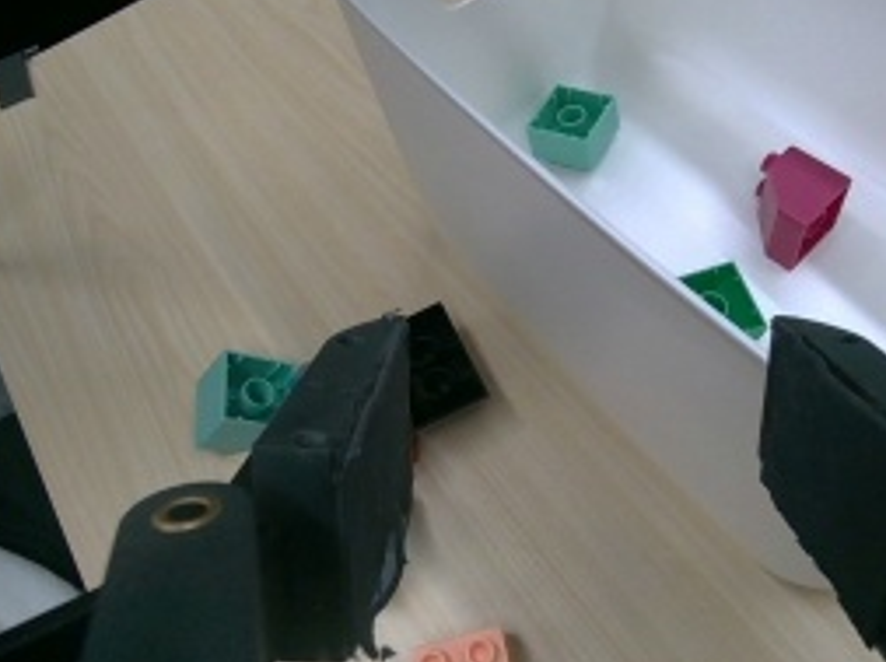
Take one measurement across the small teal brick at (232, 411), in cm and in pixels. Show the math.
Physical size ≈ 4.0 cm
Endpoints: (214, 449), (259, 358)
Apparent size = √((259 - 214)² + (449 - 358)²) = 102 px
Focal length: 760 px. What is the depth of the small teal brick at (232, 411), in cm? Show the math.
Distance from the camera = focal length × physical size / apparent size = 760 × 4.0 / 102 = 29.8 cm
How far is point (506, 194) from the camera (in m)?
0.211
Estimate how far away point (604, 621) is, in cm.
26.6
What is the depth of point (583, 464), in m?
0.295
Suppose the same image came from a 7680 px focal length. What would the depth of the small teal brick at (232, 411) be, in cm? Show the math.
Distance from the camera = focal length × physical size / apparent size = 7680 × 4.0 / 102 = 301.2 cm
